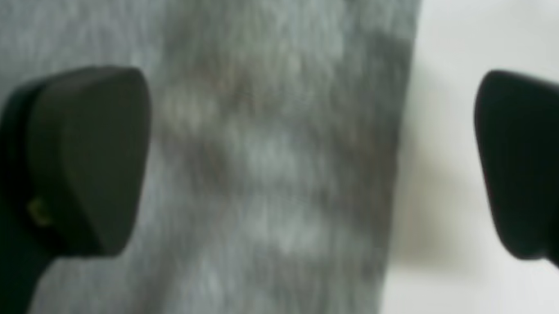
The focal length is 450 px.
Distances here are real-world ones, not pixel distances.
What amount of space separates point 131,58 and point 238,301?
9.3 cm

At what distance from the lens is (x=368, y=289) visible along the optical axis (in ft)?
0.497

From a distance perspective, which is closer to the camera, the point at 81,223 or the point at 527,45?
the point at 81,223

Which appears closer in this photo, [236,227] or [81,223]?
[81,223]

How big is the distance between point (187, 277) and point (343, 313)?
0.182ft

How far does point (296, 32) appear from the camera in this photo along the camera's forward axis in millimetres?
148

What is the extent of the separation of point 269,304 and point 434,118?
8.4 centimetres

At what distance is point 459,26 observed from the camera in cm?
13.7

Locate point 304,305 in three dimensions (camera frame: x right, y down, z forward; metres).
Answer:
(0.009, 0.050, 0.156)

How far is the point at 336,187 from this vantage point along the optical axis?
15.1 cm

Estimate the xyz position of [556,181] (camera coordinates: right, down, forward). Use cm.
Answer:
(4.4, 0.4, 6.8)

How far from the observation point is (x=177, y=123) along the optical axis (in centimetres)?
15.9

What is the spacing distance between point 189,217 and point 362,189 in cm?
6.1

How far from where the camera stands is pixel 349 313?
15.4 cm

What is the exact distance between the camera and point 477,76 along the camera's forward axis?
138 millimetres

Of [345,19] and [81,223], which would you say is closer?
[81,223]

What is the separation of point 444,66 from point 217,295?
0.359 feet

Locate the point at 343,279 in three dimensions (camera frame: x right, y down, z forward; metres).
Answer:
(0.022, 0.041, 0.153)

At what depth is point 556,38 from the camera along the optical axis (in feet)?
0.432

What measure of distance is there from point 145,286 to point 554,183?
141mm

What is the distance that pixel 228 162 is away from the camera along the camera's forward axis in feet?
0.515
